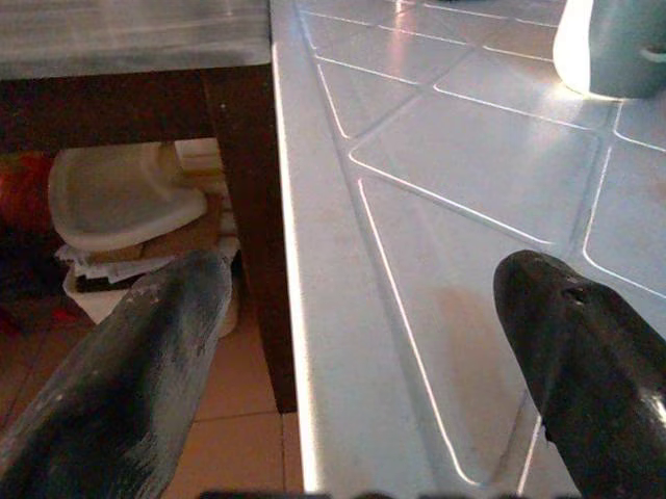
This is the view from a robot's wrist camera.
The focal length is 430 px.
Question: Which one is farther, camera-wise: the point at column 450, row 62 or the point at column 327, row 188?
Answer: The point at column 450, row 62.

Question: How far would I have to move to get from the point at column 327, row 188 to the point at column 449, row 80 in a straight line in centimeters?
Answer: 13.8 cm.

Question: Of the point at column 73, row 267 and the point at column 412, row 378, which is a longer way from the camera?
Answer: The point at column 73, row 267.

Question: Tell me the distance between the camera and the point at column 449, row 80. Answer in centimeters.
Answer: 26.1 cm.

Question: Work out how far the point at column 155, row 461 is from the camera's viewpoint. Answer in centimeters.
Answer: 6.6 cm.

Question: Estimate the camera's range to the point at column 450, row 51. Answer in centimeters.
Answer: 30.1 cm.

